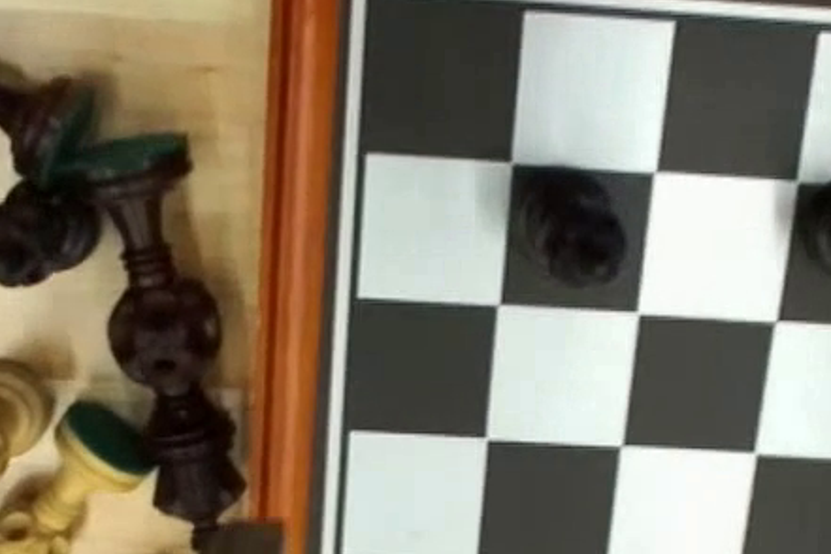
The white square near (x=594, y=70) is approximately 39 mm in width.
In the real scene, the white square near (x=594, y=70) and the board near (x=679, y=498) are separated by 125 mm, point to point.
